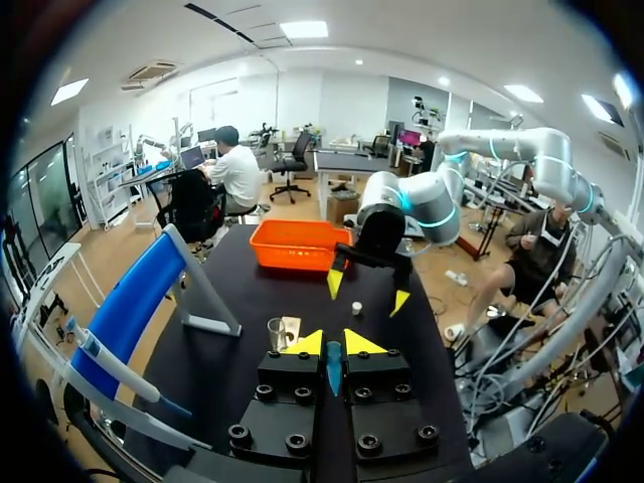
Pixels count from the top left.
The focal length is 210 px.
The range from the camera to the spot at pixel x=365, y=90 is 3.91 m.
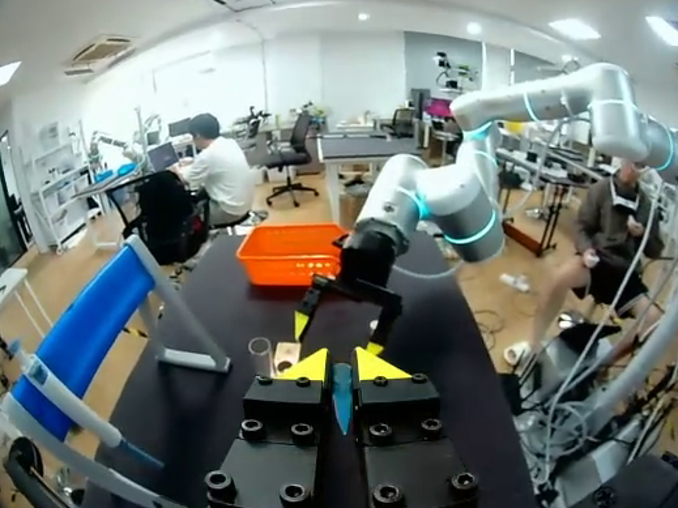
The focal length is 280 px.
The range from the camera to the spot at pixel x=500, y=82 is 4.21 m.
